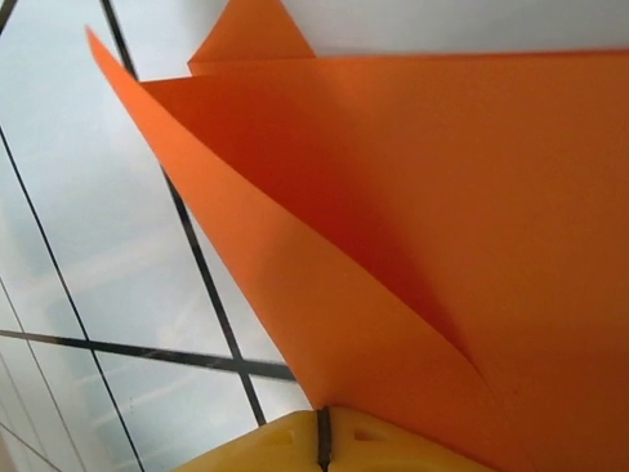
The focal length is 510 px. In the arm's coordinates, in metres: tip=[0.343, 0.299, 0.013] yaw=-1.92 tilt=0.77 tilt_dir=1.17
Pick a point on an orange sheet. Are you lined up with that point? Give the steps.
Orange sheet: at (474, 245)
Going straight down, the gripper lands at: (335, 431)
Error right in the image: about 0.023 m
Error up in the image: about 0.045 m
Image right, in the arm's axes = (cos(yaw), sin(yaw)) = (cos(-1.92), sin(-1.92)) = (-0.342, -0.940)
Image up, in the arm's axes = (-sin(yaw), cos(yaw)) = (0.940, -0.342)
Move = error right * image right + error up * image up = 0.023 * (-0.342, -0.940) + 0.045 * (0.940, -0.342) = (0.034, -0.037) m
New position = tip + move = (0.343, 0.299) + (0.034, -0.037) = (0.377, 0.262) m
Length of the move = sqrt(0.034^2 + (-0.037)^2) = 0.050 m
Lined up (within 0.02 m)? 0.050 >= 0.02, so no
